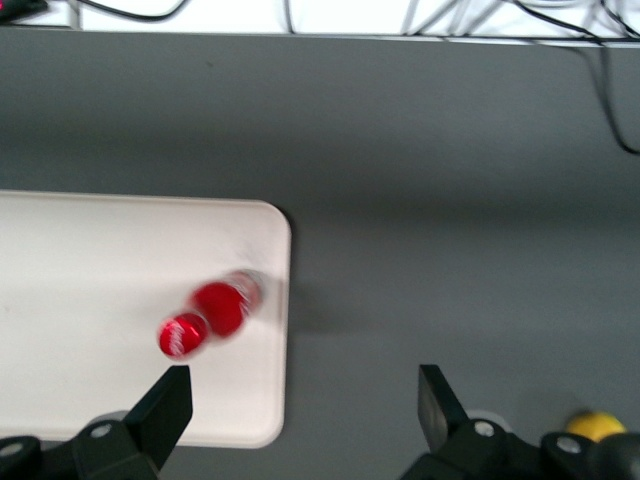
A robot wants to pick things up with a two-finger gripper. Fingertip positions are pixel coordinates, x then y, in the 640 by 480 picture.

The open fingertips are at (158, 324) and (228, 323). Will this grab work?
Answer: Yes

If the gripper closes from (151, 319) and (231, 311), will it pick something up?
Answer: Yes

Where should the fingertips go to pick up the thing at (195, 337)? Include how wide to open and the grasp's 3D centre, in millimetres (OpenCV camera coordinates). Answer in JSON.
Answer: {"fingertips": [[171, 300], [215, 352]], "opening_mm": 53, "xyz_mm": [-102, 68, 300]}

